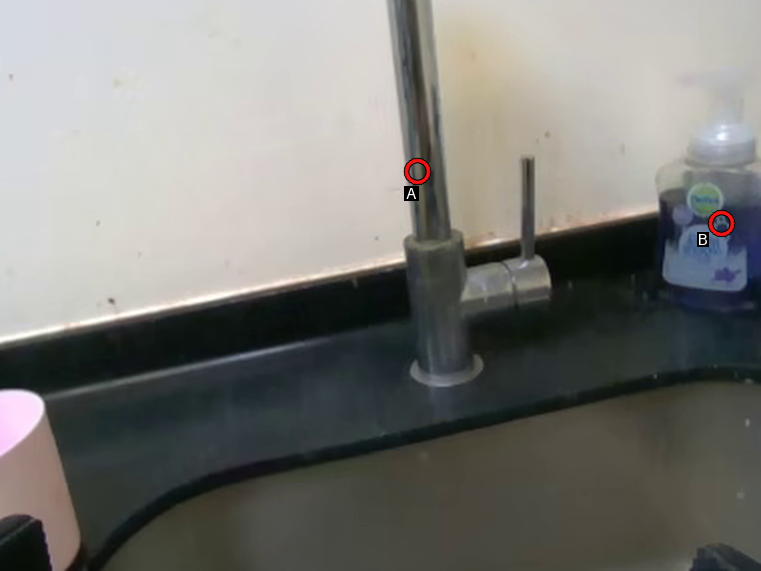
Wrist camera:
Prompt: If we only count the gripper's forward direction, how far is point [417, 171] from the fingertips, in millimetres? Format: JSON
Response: {"result_mm": 227}

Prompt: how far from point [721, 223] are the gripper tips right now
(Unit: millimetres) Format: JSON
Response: {"result_mm": 305}

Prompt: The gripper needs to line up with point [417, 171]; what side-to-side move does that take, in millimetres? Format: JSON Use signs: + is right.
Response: {"right_mm": 7}

